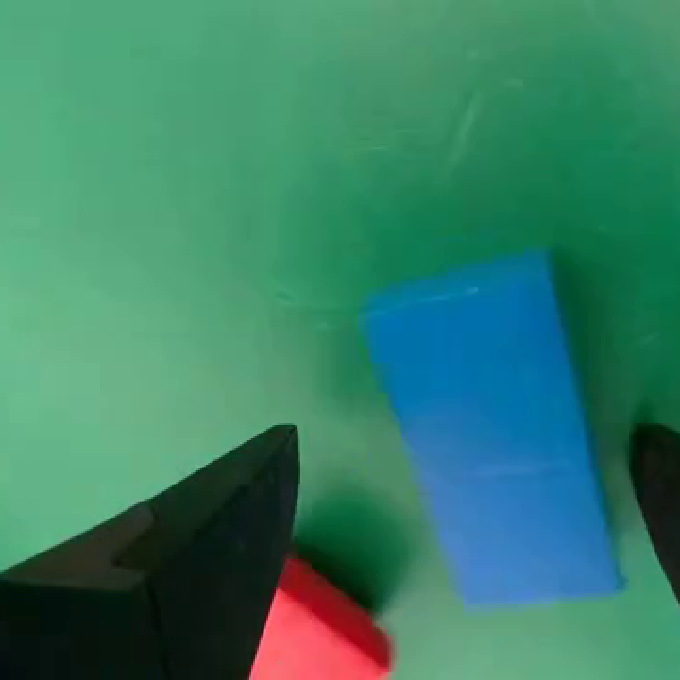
Along the tool axis, the small red block at [318, 633] sits beyond the tool tip by 0.005 meters.
To center on the small red block at [318, 633], the arm must translate left.
Aiming the tool tip at the blue block at [495, 435] without moving forward requires 0.005 meters to the right and 0.004 meters up.
The vertical component of the small red block at [318, 633]'s offset from the gripper axis, in the wrist image, is 0.050 meters down.
